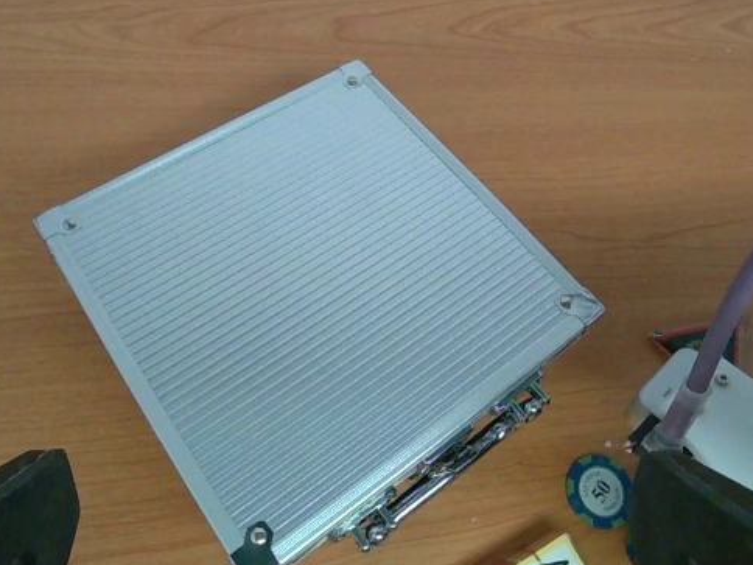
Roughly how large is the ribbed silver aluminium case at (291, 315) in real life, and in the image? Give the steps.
Physical size ≈ 20.0 cm
Endpoints: (141, 405), (492, 196)
Apparent size = sqrt((492 - 141)^2 + (405 - 196)^2) = 409 px
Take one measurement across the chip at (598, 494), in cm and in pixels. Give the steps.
Physical size ≈ 3.9 cm
Endpoints: (598, 455), (598, 526)
Apparent size = 526 - 455 = 71 px
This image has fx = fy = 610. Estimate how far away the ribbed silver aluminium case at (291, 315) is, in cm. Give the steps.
Depth = focal length * physical size / apparent size = 610 * 20.0 / 409 = 29.8 cm
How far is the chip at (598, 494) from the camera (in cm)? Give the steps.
Depth = focal length * physical size / apparent size = 610 * 3.9 / 71 = 33.5 cm
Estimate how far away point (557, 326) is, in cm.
28.6
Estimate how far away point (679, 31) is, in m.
0.497
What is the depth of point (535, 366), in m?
0.281
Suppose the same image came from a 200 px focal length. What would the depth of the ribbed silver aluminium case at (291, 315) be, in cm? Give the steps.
Depth = focal length * physical size / apparent size = 200 * 20.0 / 409 = 9.8 cm
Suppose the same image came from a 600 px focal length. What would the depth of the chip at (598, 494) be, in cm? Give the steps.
Depth = focal length * physical size / apparent size = 600 * 3.9 / 71 = 33.0 cm
